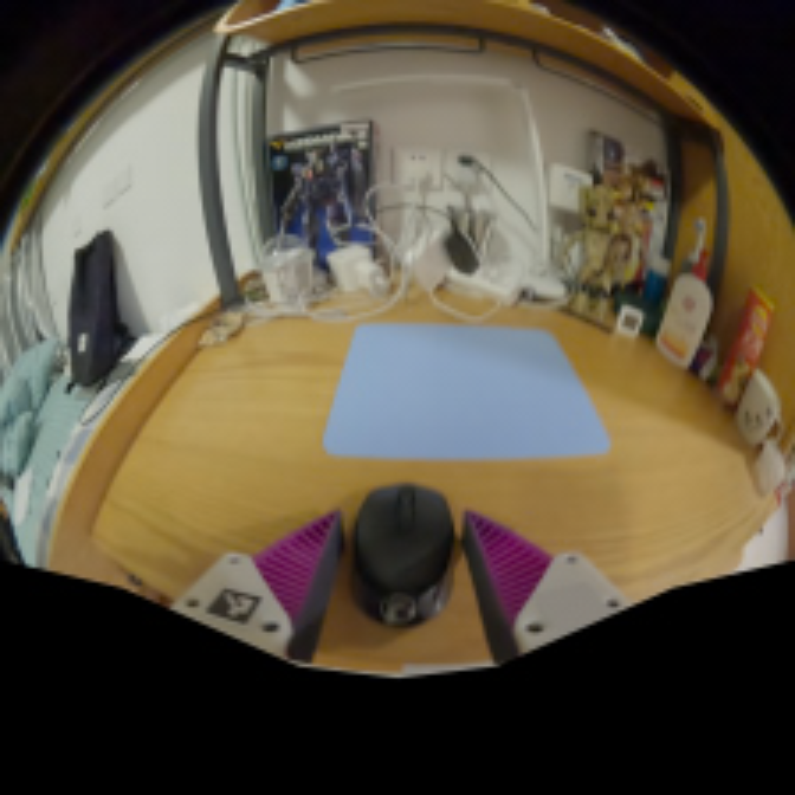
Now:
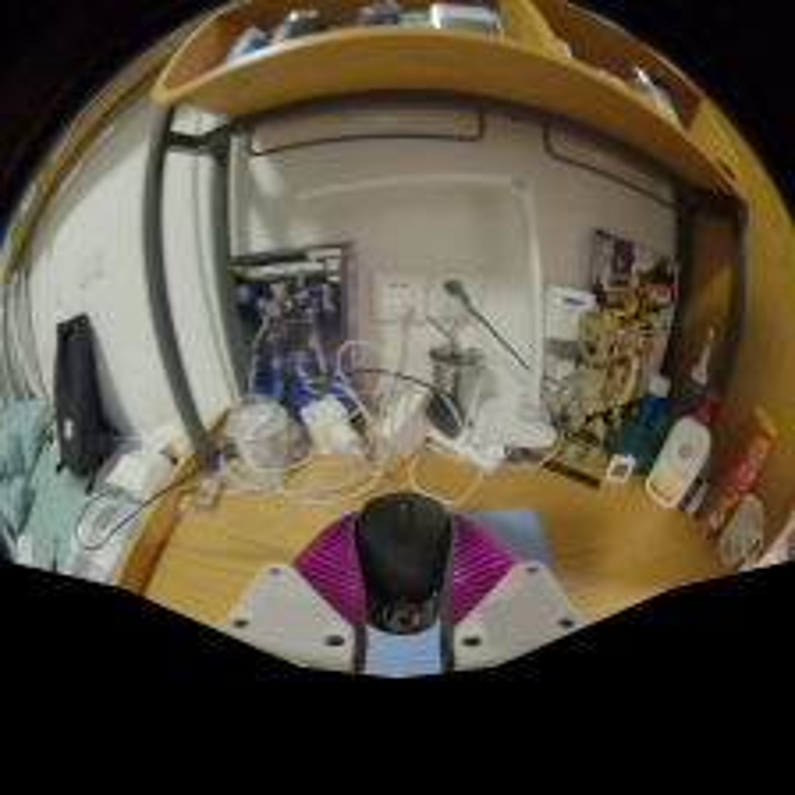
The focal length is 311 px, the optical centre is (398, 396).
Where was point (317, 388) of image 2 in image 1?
[342, 238]
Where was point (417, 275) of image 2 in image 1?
[433, 149]
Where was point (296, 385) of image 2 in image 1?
[323, 235]
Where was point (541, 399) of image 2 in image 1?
[550, 257]
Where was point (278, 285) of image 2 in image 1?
[312, 153]
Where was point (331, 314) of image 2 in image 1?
[359, 172]
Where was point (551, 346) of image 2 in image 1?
[557, 216]
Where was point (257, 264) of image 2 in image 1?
[293, 138]
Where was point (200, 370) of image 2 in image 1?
hidden
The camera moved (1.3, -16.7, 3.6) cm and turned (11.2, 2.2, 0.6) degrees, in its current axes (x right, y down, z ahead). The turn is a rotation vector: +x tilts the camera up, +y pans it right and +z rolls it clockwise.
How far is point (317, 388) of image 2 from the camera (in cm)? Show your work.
In image 1: (342, 238)
Lens distortion: too large to triangulate
Depth by eye ≈ 50.8 cm
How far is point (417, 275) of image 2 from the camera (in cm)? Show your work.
In image 1: (433, 149)
Lens distortion: too large to triangulate
Depth by eye ≈ 48.5 cm
